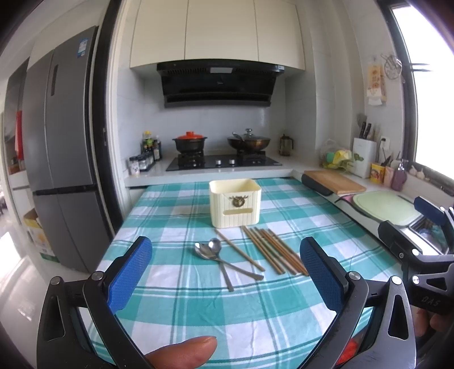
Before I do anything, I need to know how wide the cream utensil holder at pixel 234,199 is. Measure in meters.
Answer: About 0.160 m across.
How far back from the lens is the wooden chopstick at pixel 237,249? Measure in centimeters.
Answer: Approximately 46.3 cm.
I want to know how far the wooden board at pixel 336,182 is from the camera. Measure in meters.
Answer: Depth: 0.735 m.
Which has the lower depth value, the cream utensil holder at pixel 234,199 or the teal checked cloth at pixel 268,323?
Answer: It's the teal checked cloth.
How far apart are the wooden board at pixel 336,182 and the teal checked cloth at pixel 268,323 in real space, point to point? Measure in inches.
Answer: Best guess: 28.7 in.
